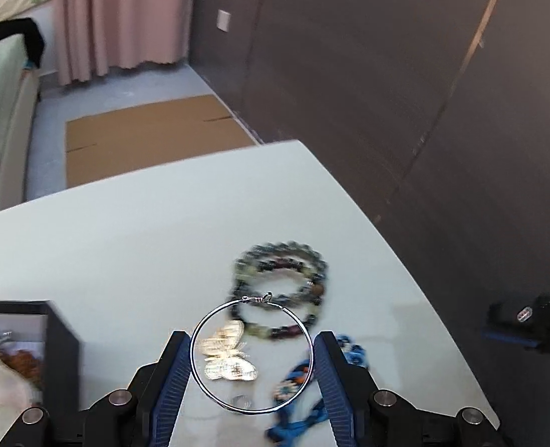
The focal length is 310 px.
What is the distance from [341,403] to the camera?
7.6cm

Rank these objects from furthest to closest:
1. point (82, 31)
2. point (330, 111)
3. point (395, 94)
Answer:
point (82, 31), point (330, 111), point (395, 94)

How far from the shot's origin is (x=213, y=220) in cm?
25.1

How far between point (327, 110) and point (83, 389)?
0.792 metres

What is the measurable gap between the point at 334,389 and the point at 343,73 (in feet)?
2.475

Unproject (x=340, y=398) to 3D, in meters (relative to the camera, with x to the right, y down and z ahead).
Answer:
(0.020, 0.049, 0.077)

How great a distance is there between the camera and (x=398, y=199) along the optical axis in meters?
0.653

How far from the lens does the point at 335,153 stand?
794 mm

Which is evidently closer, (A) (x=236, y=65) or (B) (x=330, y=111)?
(B) (x=330, y=111)

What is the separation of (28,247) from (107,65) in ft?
4.843

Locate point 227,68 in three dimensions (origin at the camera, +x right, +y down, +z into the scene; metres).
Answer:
(-0.186, -0.660, 1.181)

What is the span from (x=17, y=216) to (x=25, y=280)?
2.99 inches

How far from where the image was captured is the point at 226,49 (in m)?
1.148

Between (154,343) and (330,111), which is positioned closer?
(154,343)

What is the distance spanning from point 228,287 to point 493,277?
1.701 feet

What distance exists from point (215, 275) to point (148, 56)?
158.1 cm

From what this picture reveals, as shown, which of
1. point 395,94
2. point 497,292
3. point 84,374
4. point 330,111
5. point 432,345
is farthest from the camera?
point 330,111

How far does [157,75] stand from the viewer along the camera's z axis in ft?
4.632

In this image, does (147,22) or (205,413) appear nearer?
(205,413)

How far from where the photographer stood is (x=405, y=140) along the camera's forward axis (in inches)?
23.47

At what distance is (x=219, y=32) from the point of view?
3.804 feet

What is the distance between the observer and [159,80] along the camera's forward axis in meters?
1.369

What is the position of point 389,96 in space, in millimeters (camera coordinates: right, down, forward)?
(250, -278, 596)
